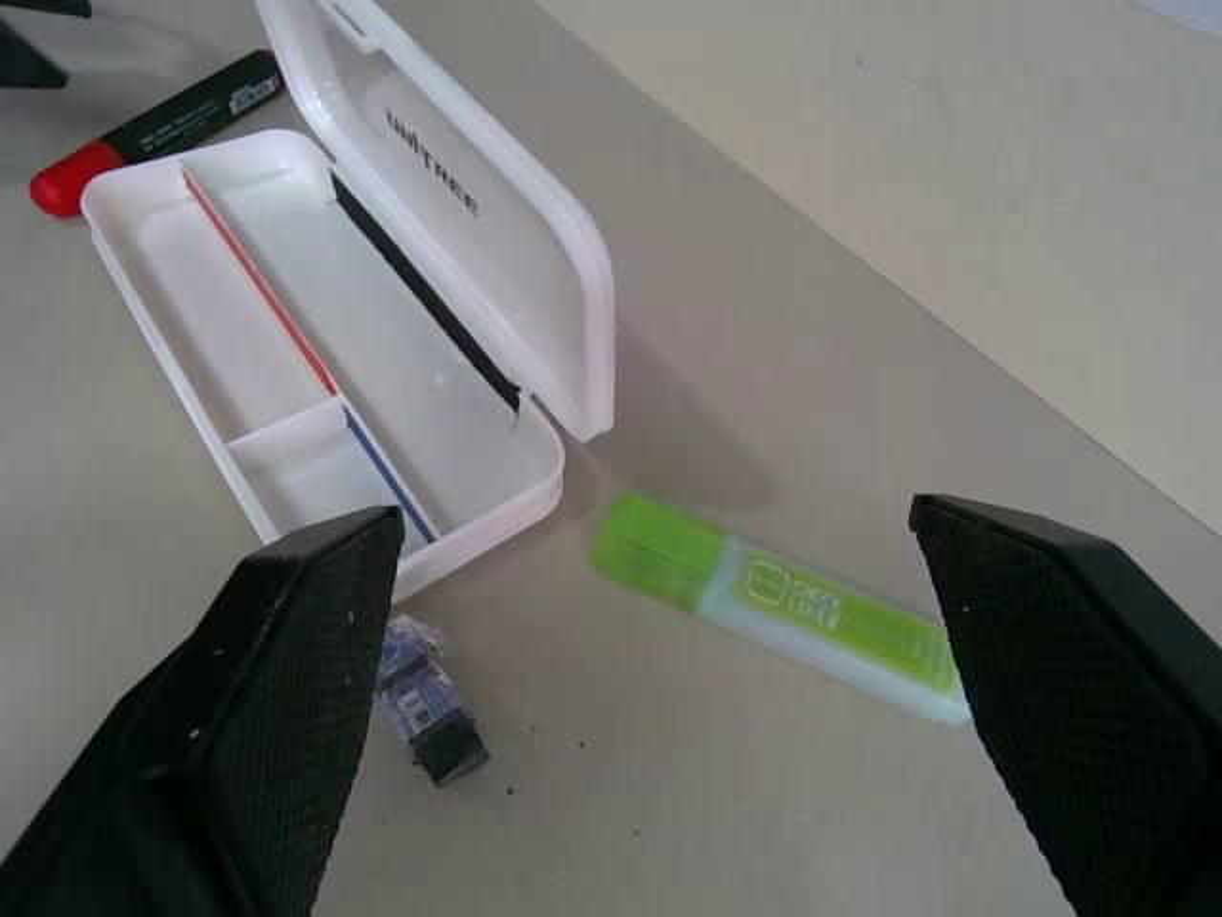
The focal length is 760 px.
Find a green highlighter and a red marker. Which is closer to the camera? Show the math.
Green highlighter: pixel (684, 562), depth ≈ 20.2 cm
Red marker: pixel (235, 90), depth ≈ 29.9 cm
Comparison: 20.2 < 29.9
Closer: green highlighter
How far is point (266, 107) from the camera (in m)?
0.309
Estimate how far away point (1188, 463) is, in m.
0.271
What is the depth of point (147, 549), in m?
0.195
